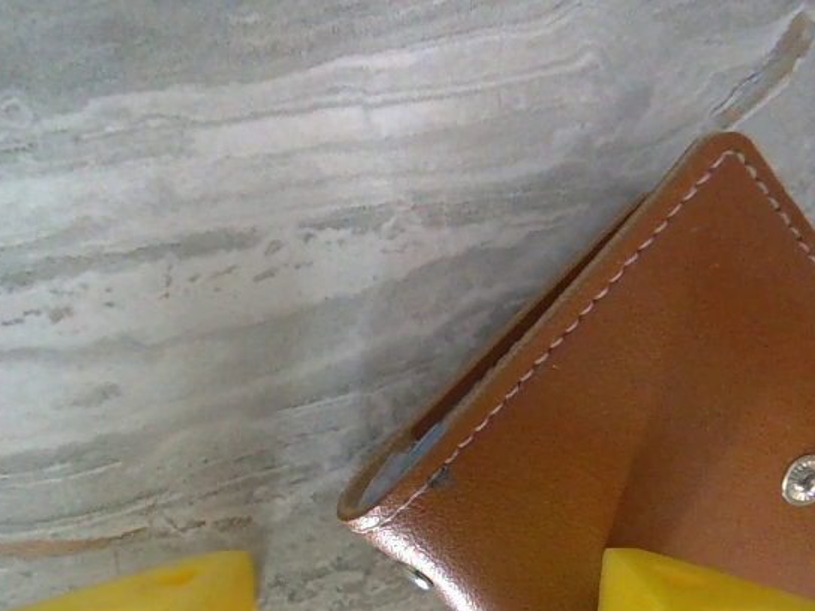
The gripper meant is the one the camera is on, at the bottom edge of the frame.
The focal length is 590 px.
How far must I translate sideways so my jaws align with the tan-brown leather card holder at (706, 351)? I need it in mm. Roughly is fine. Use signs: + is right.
40
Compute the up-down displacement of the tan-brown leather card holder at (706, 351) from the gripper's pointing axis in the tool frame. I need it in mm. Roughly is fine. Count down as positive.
-36
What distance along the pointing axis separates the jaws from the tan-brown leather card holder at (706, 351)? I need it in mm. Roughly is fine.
8
